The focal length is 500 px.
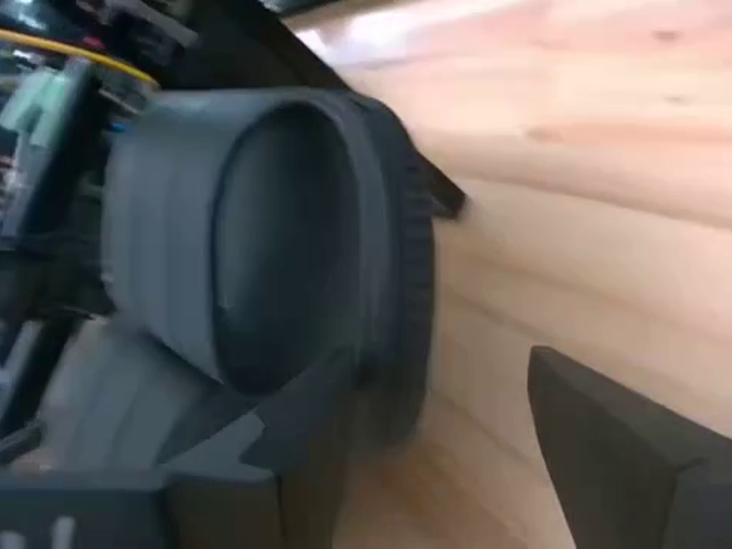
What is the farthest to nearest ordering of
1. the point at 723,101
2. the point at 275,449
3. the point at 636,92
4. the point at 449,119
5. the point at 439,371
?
the point at 449,119, the point at 439,371, the point at 636,92, the point at 723,101, the point at 275,449

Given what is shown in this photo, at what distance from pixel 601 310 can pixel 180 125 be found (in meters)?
0.155

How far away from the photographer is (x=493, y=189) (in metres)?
0.219

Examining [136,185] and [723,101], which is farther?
[136,185]

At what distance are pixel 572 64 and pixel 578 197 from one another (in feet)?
0.218

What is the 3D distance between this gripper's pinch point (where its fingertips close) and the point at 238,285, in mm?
72

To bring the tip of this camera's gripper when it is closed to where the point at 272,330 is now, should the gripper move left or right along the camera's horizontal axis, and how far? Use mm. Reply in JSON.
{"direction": "left", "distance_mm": 47}

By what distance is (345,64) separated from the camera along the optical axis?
389mm

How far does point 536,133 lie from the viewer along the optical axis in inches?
8.26

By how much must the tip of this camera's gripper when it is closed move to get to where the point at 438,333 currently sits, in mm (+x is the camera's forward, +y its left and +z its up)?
(110, -14, -7)

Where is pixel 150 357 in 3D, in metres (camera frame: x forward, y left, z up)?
(0.198, 0.084, -0.033)

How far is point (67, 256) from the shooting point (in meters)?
0.564

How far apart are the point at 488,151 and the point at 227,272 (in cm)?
13.9

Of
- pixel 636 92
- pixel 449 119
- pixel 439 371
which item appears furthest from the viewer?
pixel 449 119

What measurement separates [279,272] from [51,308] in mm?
515

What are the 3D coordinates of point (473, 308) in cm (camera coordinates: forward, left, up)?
(20.6, -4.6, -1.5)

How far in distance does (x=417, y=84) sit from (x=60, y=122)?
0.710m

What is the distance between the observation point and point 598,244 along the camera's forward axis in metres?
0.170

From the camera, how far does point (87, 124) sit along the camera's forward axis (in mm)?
812

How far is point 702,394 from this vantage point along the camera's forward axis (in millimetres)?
130

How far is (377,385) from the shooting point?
0.414 feet

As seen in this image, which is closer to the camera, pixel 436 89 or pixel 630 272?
pixel 630 272

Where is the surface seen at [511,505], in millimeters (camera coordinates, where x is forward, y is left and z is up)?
(165, -50, -79)

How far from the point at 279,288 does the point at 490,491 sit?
104 mm

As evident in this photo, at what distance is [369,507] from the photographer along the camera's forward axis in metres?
0.217

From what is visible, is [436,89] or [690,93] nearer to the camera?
[690,93]

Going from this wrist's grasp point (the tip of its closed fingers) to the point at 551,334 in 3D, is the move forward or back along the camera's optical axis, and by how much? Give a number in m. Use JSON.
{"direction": "forward", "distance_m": 0.065}
